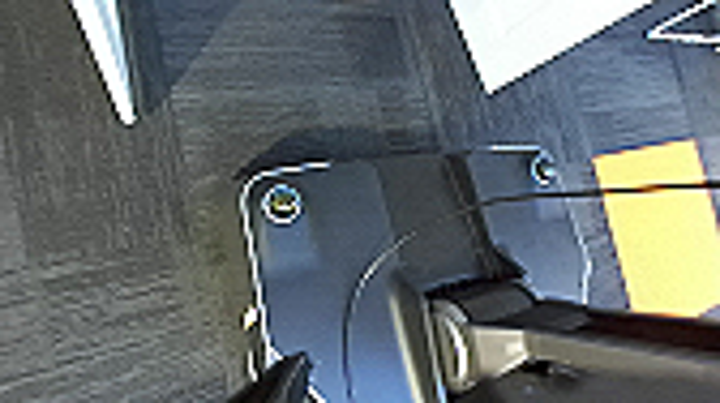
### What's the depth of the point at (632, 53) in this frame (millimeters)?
1464 mm

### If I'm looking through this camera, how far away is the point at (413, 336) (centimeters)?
57 cm

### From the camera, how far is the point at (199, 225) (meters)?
0.78 m

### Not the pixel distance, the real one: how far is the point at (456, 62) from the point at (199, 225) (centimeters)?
83 cm

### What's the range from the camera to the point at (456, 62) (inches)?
44 in

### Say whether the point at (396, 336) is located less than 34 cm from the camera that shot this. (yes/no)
no

